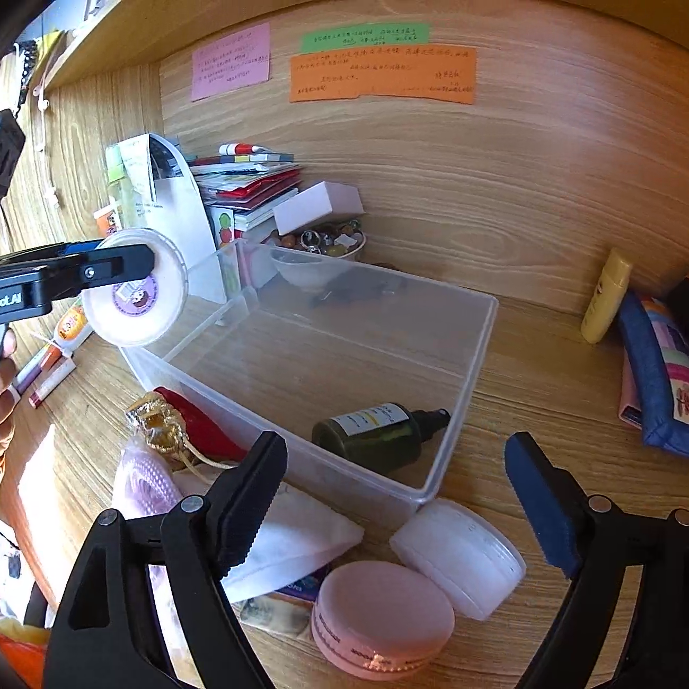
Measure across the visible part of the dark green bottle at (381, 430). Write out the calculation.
True size ≈ 3.9 cm
Opposite edges: (375, 406), (392, 472)
Apparent size = sqrt((392 - 375)^2 + (472 - 406)^2) = 68 px
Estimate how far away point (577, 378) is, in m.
0.270
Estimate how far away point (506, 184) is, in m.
0.285
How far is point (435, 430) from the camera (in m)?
0.218
